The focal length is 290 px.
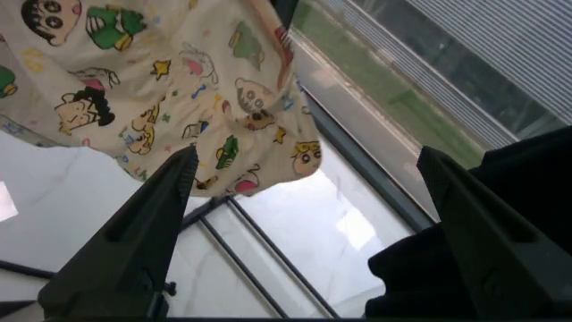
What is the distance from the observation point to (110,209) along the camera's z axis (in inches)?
44.98

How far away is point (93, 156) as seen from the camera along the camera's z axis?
1.240 m

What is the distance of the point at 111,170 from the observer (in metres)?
1.240
